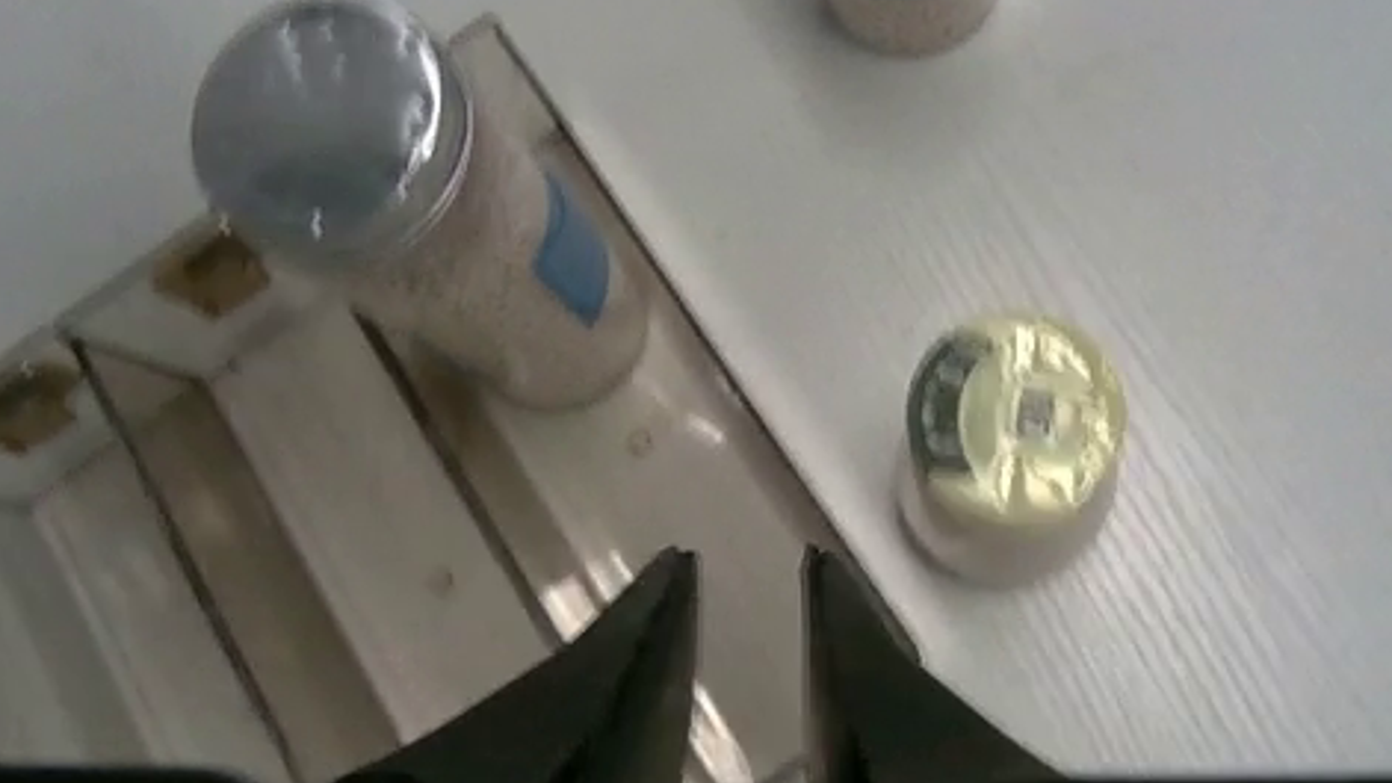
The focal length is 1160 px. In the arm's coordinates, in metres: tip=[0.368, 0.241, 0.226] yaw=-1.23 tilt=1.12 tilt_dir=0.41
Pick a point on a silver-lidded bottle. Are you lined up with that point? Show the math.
Silver-lidded bottle: pixel (347, 158)
Spot straight below the gripper: (867, 655)
Gap right in the picture ≈ -0.093 m
Gap up in the picture ≈ 0.093 m
Picture right, in the arm's axes = (cos(yaw), sin(yaw)) = (cos(-1.23), sin(-1.23)) = (0.334, -0.942)
Picture up, in the arm's axes = (-sin(yaw), cos(yaw)) = (0.942, 0.334)
Move = gap right · picture right + gap up · picture up = -0.093 · (0.334, -0.942) + 0.093 · (0.942, 0.334) = (0.057, 0.119) m
Target = tip + move = (0.368, 0.241) + (0.057, 0.119) = (0.425, 0.360) m
Distance to move = √(0.057² + 0.119²) = 0.132 m
Lined up (within 0.02 m)? 0.132 ≥ 0.02, so no
